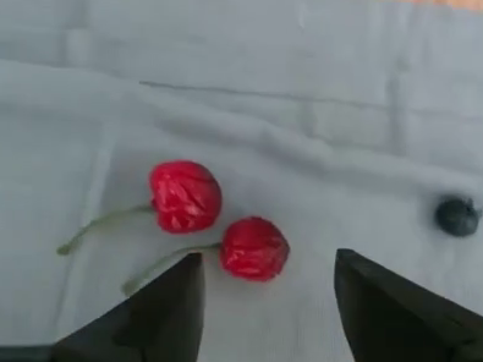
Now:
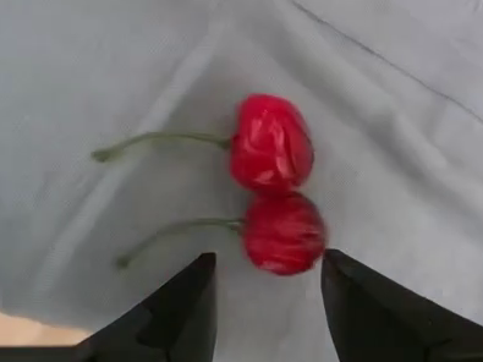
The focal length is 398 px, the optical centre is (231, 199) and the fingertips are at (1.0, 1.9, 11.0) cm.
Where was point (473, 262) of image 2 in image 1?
[396, 210]
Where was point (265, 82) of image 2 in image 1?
[163, 150]
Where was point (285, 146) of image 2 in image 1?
[189, 196]
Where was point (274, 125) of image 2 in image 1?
[173, 185]
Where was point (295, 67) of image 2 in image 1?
[181, 129]
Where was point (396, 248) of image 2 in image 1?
[326, 225]
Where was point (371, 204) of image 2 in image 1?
[288, 200]
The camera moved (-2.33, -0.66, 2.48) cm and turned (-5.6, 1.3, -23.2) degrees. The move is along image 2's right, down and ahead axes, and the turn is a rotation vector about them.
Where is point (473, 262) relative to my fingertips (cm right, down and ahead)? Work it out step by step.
In image 1: (396, 210)
Lens distortion: small
Without the rotation = (396, 210) rotated by (5.6, -1.3, 23.2) degrees = (375, 234)
Disparity in x = 375 - 473 = -98 px
Pixels from centre = 375 - 231 = 144 px
Depth = (focal length * move right - pixels from centre * move ahead) / disparity = (398 * (-2.33) - 144 * 2.48) / (-98) = (-927.34 - 357.12) / (-98) = -1284.46 / (-98) = 13.1 cm
Right of the camera = (x - centre x) * depth / focal length = (473 - 231) * 13.1 / 398 = 8.0 cm
Down from the camera = (y - centre y) * depth / focal length = (262 - 199) * 13.1 / 398 = 2.1 cm
Offset = (right, down, depth) - fingertips = (8.0, 2.1, 13.1) - (1.0, 1.9, 11.0) = (7.0, 0.2, 2.1) cm
Between the fingers? no
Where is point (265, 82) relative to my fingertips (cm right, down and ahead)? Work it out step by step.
In image 1: (163, 150)
Lens distortion: small
Without the rotation = (163, 150) rotated by (5.6, -1.3, 23.2) degrees = (186, 85)
Disparity in x = 186 - 265 = -79 px
Pixels from centre = 186 - 231 = -45 px
Depth = (focal length * move right - pixels from centre * move ahead) / disparity = (398 * (-2.33) - (-45) * 2.48) / (-79) = (-927.34 - (-111.6)) / (-79) = -815.74 / (-79) = 10.3 cm
Right of the camera = (x - centre x) * depth / focal length = (265 - 231) * 10.3 / 398 = 0.9 cm
Down from the camera = (y - centre y) * depth / focal length = (82 - 199) * 10.3 / 398 = -3.0 cm
Offset = (right, down, depth) - fingertips = (0.9, -3.0, 10.3) - (1.0, 1.9, 11.0) = (-0.1, -4.9, -0.7) cm
Between the fingers? no
